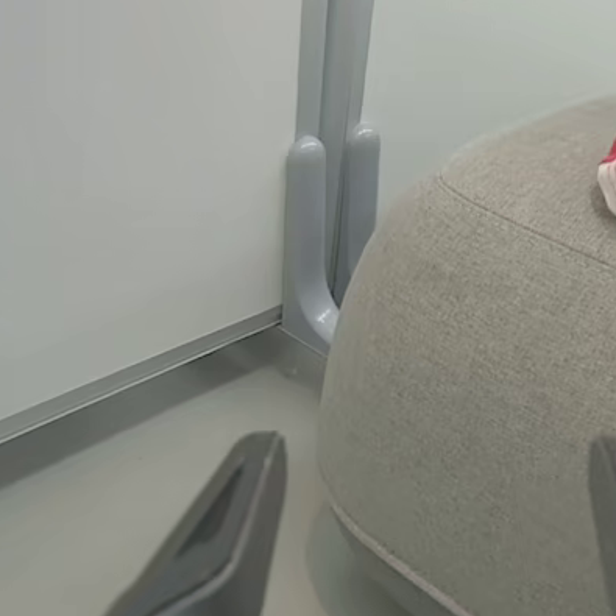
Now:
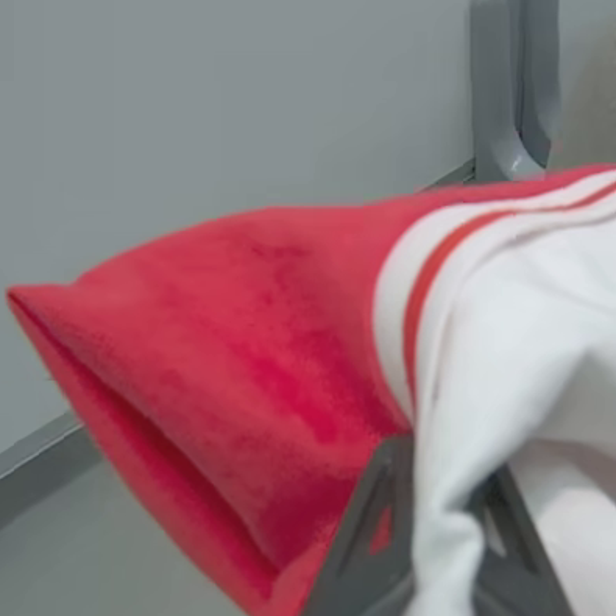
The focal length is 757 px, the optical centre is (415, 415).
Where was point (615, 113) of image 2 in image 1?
[398, 278]
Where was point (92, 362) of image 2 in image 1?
moved
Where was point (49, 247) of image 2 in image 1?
out of view
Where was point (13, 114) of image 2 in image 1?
out of view
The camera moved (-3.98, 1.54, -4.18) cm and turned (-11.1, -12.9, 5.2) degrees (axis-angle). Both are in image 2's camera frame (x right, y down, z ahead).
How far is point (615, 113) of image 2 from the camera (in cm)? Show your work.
In image 1: (398, 278)
Lens distortion: small
Without the rotation = (398, 278) rotated by (11.1, 12.9, -5.2) degrees = (554, 108)
Disparity in x = 554 − 615 = -61 px
Pixels from centre = 554 − 415 = 139 px
Depth = (focal length × move right − pixels from centre × move ahead) ÷ disparity = (757 × (-3.98) − 139 × (-4.18)) ÷ (-61) = (-3012.86 − (-581.02)) ÷ (-61) = -2431.84 ÷ (-61) = 39.9 cm
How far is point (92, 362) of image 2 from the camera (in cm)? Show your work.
In image 1: it moved, so can't triangulate
Estimated depth ≈ 11.2 cm
